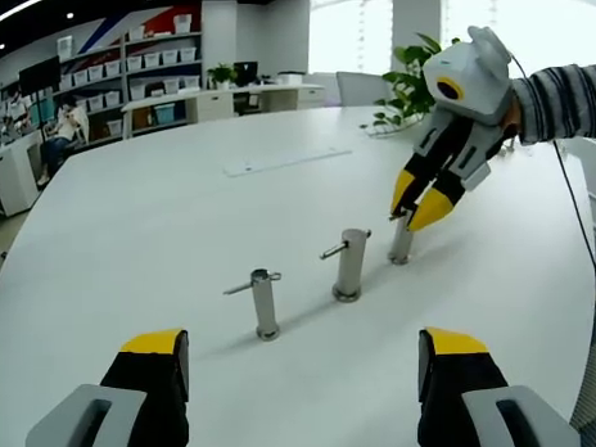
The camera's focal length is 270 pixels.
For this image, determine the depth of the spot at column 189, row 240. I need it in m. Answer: The spot at column 189, row 240 has a depth from the camera of 0.31 m.
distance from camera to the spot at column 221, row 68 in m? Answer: The camera depth at the spot at column 221, row 68 is 2.81 m.
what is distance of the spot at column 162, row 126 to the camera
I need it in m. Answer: The spot at column 162, row 126 sits 4.03 m from the camera.
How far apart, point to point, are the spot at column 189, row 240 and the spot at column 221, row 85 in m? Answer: As the crow flies, the spot at column 189, row 240 to the spot at column 221, row 85 is 3.19 m.
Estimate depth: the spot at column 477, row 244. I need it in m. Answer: Looking through the camera, the spot at column 477, row 244 is about 0.30 m away.
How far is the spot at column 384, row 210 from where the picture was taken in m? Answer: Looking through the camera, the spot at column 384, row 210 is about 0.38 m away.
